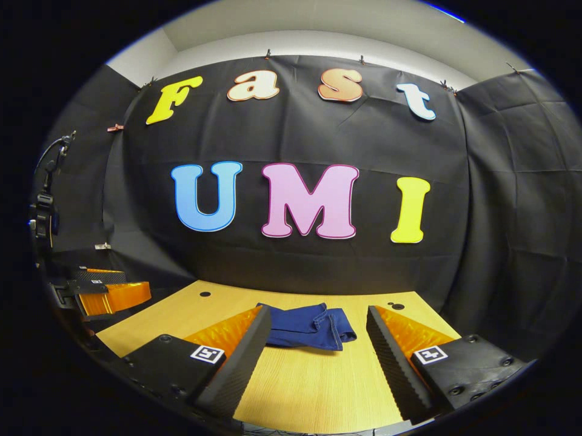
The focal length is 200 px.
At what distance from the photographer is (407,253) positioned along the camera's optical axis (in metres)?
0.692

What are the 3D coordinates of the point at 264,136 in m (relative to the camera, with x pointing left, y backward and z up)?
(0.118, -0.722, 0.374)

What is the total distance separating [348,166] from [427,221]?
0.428 metres

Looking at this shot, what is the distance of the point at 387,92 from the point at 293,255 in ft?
3.170

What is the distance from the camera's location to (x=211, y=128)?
29.14 inches

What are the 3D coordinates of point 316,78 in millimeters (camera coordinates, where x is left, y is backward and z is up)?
(-89, -677, 743)

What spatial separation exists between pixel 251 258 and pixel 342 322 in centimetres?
45.5

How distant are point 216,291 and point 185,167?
25.76 inches

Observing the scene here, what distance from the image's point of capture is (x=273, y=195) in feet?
2.394

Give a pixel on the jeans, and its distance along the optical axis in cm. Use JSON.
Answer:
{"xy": [308, 327], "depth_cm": 51.2}

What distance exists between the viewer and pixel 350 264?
730mm

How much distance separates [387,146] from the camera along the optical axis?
0.676m

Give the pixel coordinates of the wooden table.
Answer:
(313, 387)

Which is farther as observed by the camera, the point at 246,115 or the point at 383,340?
the point at 246,115

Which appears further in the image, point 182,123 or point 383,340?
point 182,123

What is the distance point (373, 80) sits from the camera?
0.655 m

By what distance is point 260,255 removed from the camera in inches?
30.42

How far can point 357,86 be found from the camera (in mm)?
671
